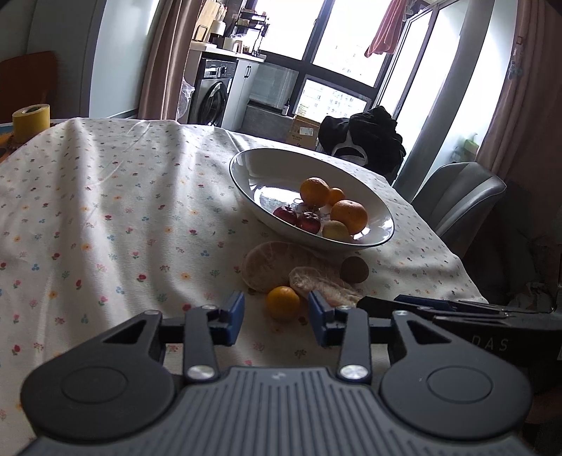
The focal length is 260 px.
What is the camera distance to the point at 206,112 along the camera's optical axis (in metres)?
1.64

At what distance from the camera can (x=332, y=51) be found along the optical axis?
2.17 meters

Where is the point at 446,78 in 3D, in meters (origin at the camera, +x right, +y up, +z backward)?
(0.838, 0.771, -0.911)

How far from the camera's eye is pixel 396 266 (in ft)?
0.94

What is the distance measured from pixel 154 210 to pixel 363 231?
229 mm

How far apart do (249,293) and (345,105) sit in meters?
2.83

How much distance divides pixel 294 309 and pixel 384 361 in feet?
0.28

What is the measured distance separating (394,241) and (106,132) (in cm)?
48.2

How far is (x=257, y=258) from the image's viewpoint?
0.20m

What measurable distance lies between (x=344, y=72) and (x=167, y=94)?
2024 millimetres

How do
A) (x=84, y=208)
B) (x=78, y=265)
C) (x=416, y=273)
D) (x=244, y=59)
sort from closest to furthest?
1. (x=78, y=265)
2. (x=84, y=208)
3. (x=416, y=273)
4. (x=244, y=59)

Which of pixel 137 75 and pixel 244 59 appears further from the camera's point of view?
pixel 244 59

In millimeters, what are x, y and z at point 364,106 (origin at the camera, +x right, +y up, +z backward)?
(934, 1367, -2456)

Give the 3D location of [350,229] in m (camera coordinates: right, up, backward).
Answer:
(0.081, 0.004, -0.279)

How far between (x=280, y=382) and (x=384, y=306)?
11.6 centimetres

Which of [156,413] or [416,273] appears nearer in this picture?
[156,413]

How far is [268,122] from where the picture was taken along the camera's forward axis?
2.61 metres

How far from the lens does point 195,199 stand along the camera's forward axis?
27.2cm

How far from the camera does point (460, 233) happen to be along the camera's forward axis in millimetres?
834

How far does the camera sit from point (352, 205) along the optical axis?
0.916ft

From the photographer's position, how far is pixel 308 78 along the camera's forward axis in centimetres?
239.6

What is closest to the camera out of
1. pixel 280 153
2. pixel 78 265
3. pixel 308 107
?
pixel 78 265

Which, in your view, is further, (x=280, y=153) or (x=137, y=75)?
(x=137, y=75)
